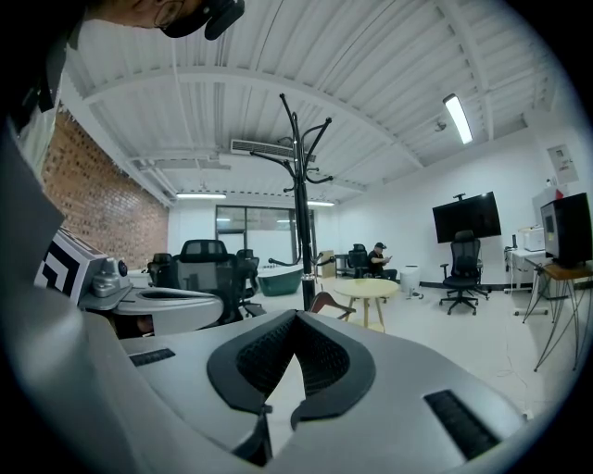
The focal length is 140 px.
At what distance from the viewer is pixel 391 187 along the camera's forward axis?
3908 millimetres

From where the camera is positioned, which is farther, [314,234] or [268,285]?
[314,234]

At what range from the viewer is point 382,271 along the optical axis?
3.083 m

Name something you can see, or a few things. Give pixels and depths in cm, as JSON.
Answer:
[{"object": "stand", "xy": [302, 213], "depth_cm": 59.0}]

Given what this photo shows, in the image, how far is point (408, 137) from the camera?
7.089ft

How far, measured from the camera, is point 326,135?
7.952ft

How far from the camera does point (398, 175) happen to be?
3.589m

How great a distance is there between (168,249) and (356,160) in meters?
6.436

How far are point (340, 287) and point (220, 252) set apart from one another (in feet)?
4.070

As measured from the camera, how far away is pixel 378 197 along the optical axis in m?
4.405

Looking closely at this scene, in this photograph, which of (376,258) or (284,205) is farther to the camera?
(284,205)

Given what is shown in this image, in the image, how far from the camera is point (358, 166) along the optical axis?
340.5 centimetres

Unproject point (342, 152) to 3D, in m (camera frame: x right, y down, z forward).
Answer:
(1.151, -1.979, 2.936)

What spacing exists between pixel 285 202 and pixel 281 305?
4022 mm

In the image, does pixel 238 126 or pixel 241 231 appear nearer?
pixel 238 126

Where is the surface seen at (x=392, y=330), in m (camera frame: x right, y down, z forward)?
(1.465, 1.415, 1.590)

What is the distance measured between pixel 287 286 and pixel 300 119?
4.092 metres

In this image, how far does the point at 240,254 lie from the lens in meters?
2.603
